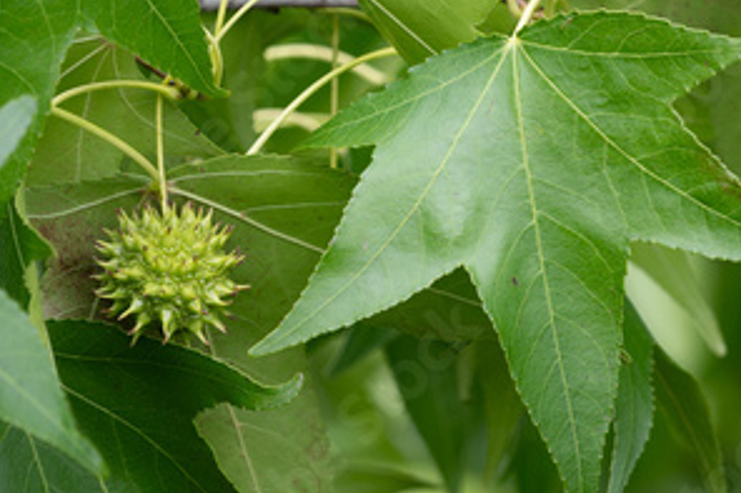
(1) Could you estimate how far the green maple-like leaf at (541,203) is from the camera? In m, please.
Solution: 0.392
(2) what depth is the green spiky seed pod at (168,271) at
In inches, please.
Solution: 15.4
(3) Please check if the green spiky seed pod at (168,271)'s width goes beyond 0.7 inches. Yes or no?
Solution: Yes
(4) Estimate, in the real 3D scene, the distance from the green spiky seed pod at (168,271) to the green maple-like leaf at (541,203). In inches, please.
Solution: 3.1
